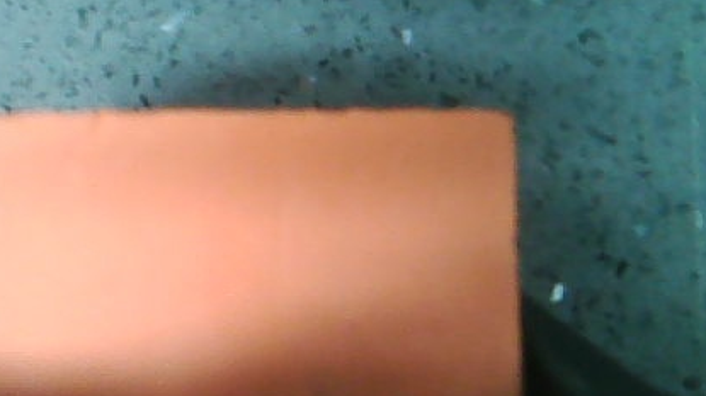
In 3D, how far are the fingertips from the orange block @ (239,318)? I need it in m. approx 0.029 meters
